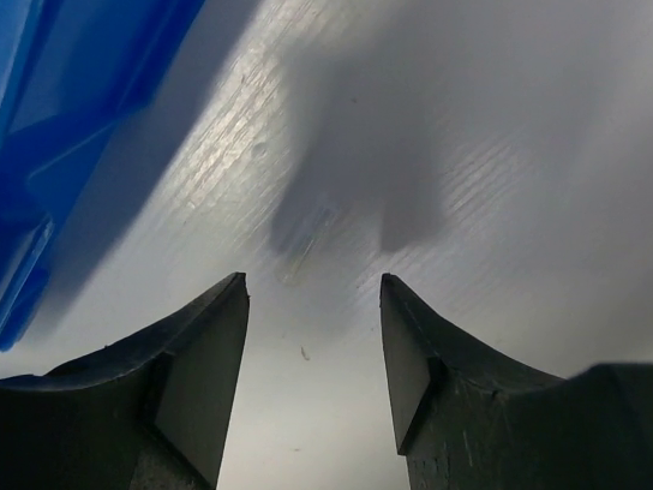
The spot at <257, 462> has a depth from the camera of 22.3 cm.
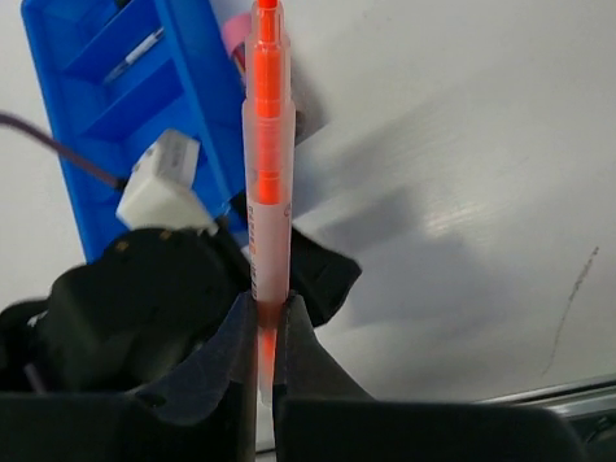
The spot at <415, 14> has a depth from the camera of 42.0 cm.
